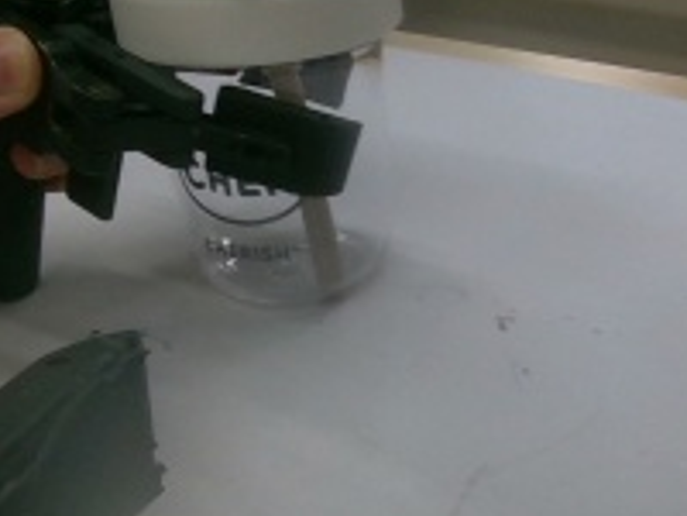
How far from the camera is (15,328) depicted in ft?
0.85

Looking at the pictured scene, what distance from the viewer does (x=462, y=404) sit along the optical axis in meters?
0.20

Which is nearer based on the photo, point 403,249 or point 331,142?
point 331,142

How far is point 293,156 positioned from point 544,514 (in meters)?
0.11

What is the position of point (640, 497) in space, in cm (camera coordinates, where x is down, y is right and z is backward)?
(5.7, 7.2, -16.9)

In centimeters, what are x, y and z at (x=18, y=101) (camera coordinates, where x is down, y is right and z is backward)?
(-3.6, -7.6, -18.7)

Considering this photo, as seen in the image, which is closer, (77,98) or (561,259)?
(77,98)

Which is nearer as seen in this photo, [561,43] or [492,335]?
[492,335]

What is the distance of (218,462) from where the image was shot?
0.20 metres

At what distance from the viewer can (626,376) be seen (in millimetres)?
207

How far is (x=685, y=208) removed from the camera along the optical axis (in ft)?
0.94

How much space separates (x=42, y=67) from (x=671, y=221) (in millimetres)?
220

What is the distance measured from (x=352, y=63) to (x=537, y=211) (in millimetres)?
118

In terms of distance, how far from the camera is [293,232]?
0.773 feet

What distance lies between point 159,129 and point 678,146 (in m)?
0.25

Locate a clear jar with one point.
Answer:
(266, 252)

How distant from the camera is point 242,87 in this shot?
0.664 ft

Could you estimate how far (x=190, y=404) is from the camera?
21.6cm
